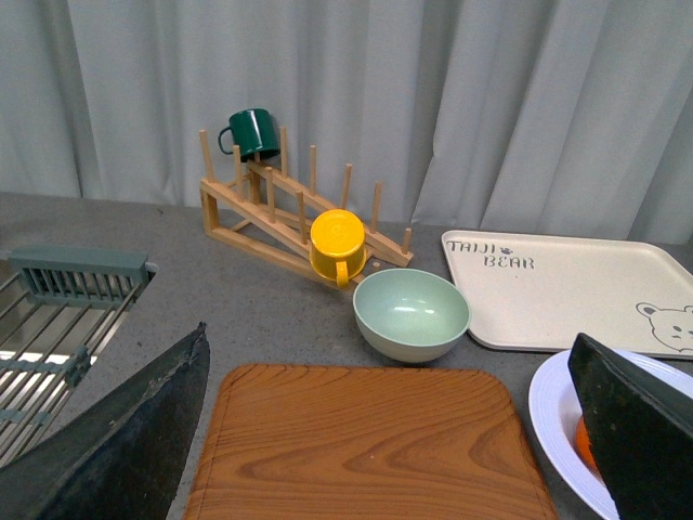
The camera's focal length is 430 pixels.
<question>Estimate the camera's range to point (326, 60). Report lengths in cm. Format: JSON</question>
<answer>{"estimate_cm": 64.5}</answer>
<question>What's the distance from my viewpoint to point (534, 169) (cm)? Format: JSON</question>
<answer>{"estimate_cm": 70.8}</answer>
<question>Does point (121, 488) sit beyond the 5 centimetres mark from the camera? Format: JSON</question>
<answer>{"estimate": true}</answer>
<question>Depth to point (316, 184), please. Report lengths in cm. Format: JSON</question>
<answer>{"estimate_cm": 74.7}</answer>
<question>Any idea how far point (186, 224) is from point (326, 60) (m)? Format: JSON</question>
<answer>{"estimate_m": 0.354}</answer>
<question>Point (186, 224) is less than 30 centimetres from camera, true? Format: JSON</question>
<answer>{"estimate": false}</answer>
